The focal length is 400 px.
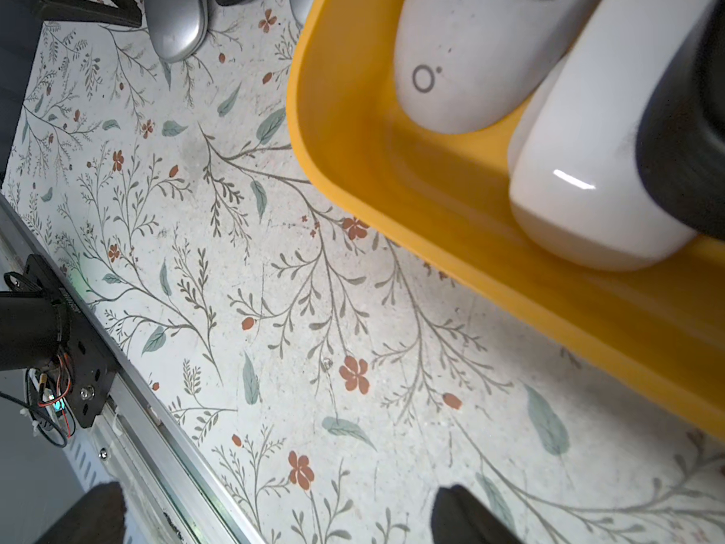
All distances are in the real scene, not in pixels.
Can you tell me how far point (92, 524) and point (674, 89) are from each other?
0.561ft

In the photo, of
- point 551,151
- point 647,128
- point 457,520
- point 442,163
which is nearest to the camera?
point 457,520

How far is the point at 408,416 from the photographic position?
0.201 metres

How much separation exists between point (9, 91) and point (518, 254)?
62.2 centimetres

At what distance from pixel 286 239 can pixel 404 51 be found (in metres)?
0.112

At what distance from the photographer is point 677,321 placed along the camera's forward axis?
0.534 ft

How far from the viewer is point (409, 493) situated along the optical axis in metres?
0.197

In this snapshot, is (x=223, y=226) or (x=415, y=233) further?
(x=223, y=226)

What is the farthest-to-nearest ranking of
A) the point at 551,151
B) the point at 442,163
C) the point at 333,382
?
the point at 333,382 > the point at 442,163 > the point at 551,151

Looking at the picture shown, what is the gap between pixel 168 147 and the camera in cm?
29.4

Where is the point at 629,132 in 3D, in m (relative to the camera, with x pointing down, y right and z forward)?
(-0.040, 0.080, 0.143)

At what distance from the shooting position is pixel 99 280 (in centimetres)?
32.4

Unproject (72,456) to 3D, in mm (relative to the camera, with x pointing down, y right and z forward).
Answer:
(162, -271, 322)

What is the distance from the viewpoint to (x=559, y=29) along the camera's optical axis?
0.156 m

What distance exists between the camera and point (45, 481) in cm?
34.2

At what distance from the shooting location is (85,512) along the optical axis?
2.77 inches

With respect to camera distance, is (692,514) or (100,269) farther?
(100,269)

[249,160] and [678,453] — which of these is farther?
[249,160]

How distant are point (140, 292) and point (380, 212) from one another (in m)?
0.247

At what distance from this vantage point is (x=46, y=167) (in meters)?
0.384

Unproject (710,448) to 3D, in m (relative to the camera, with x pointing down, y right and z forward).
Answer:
(0.055, 0.113, 0.159)

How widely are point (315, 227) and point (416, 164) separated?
6.5 cm

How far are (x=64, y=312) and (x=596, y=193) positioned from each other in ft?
1.322
